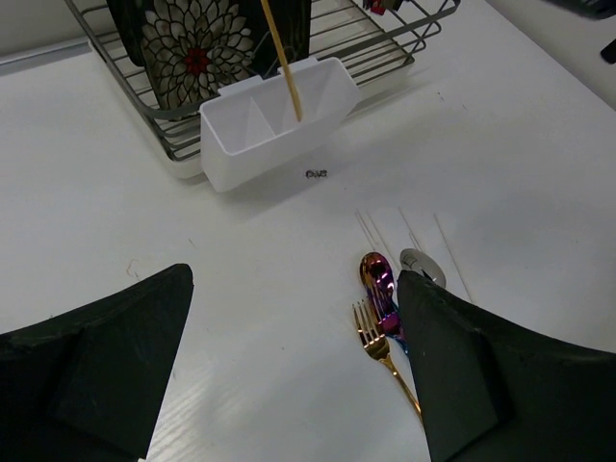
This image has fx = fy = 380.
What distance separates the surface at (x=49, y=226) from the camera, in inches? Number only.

15.2

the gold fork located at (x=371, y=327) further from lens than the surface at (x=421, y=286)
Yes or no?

yes

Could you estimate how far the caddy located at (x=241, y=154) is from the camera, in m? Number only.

0.312

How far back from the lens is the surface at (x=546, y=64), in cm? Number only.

68.2

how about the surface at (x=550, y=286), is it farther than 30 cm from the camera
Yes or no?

yes

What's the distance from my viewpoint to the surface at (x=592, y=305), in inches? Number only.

18.4

